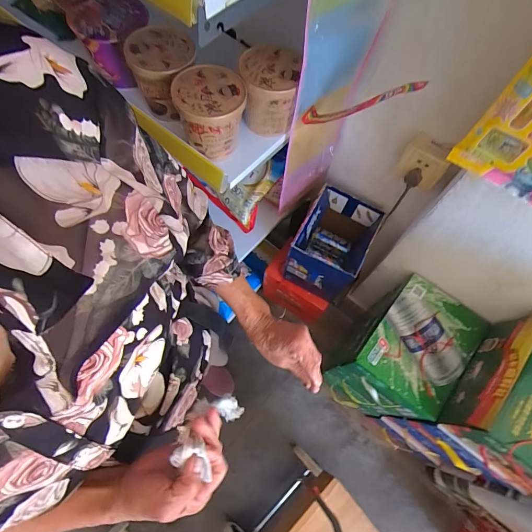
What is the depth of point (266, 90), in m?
0.551
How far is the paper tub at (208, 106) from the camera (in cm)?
56.2
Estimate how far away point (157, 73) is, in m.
0.539
